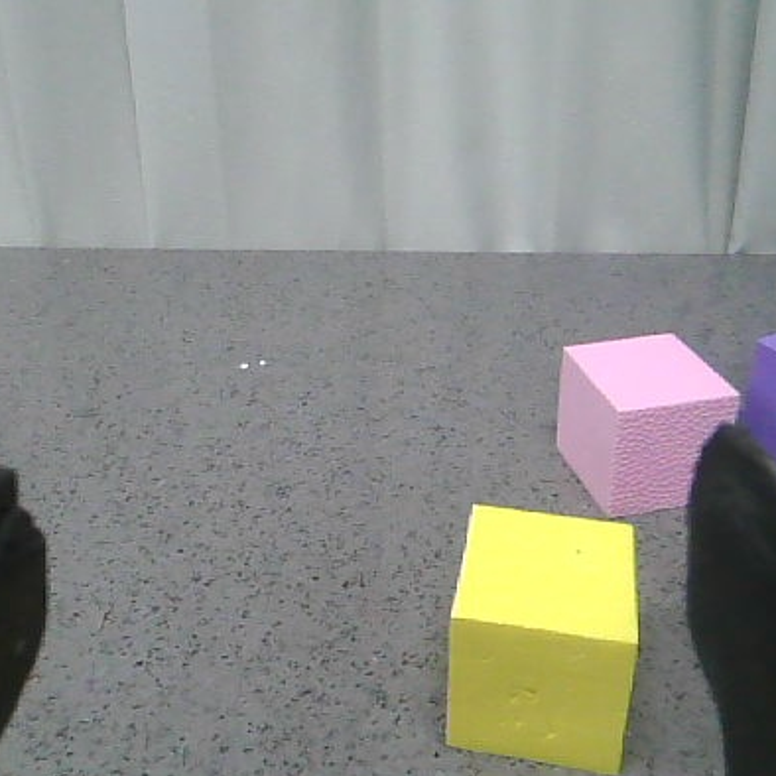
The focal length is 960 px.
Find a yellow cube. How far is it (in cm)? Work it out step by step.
Position in the image: (542, 621)
Endpoints: (528, 757), (559, 517)
Size in the image = √((559 − 528)² + (757 − 517)²) = 242 px
Real size ≈ 8.3 cm
Distance = focal length × real size ÷ size in the image = 960 × 8.3 ÷ 242 = 32.9 cm
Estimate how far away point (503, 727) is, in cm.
33.7
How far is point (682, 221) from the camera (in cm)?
73.5
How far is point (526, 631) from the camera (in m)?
0.314
